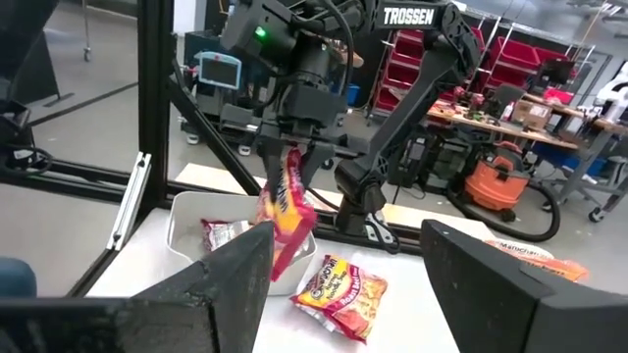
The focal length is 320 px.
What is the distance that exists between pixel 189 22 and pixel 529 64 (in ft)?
13.464

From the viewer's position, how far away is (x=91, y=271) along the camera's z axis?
16.40 inches

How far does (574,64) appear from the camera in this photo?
3596 millimetres

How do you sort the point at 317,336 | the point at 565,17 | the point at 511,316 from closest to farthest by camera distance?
the point at 511,316, the point at 317,336, the point at 565,17

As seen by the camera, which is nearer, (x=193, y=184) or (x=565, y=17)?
(x=193, y=184)

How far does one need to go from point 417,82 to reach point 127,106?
3275 mm

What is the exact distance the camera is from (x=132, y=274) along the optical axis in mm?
424

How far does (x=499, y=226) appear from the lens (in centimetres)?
261.7

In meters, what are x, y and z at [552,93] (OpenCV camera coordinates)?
(2.655, -0.944, 3.513)

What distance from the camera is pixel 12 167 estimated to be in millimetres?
516

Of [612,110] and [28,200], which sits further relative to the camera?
[612,110]

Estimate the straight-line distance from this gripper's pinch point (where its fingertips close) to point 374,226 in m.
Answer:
0.522

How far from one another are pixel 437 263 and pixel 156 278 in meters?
0.431

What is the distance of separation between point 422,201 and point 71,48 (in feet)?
14.511

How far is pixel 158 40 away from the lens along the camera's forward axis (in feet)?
1.423

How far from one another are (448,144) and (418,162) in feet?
1.074

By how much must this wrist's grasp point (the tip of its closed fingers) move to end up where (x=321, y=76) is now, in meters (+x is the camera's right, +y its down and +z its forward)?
(-0.004, -0.135, 0.258)

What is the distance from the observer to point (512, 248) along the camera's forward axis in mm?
511

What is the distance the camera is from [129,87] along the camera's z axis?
11.396ft

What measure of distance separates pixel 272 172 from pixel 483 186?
2783mm

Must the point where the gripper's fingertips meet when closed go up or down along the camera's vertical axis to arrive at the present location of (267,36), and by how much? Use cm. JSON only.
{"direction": "up", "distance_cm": 17.0}

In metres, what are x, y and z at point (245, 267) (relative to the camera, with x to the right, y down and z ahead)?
(-0.017, 0.021, 0.076)

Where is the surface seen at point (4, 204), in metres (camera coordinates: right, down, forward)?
(-1.514, 0.129, 1.531)

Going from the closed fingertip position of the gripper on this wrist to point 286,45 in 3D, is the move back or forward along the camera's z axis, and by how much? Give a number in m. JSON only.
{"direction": "forward", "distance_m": 0.243}

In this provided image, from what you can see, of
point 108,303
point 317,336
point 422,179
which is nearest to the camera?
point 108,303

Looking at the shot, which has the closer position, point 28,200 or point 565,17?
point 28,200

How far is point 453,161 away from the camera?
293.9 centimetres
